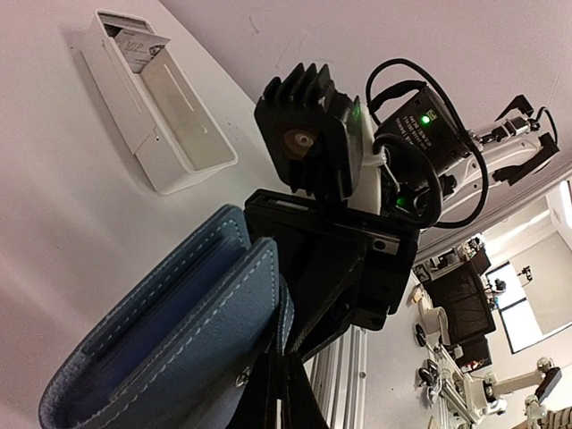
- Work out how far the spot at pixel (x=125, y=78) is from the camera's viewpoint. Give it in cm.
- 28.2 centimeters
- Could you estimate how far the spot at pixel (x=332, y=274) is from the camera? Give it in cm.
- 13.5 centimeters
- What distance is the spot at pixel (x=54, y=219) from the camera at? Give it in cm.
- 21.2 centimeters
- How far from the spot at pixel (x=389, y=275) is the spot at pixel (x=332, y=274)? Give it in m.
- 0.043 meters
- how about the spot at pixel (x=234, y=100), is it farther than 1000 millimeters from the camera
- no
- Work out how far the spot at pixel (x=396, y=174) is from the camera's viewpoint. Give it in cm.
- 19.4 centimeters
